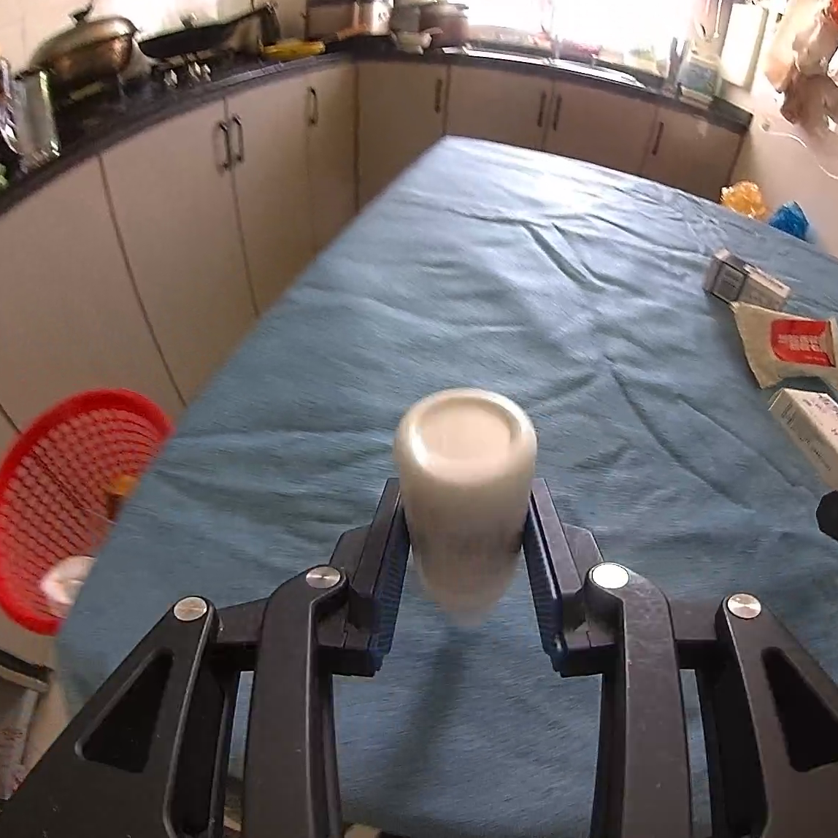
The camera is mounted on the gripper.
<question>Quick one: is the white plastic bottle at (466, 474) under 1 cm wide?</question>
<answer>no</answer>
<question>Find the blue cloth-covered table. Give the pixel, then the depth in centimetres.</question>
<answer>(543, 269), 34.6 cm</answer>
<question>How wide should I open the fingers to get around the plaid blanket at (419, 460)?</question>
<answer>I can't tell, because I don't see any plaid blanket.</answer>
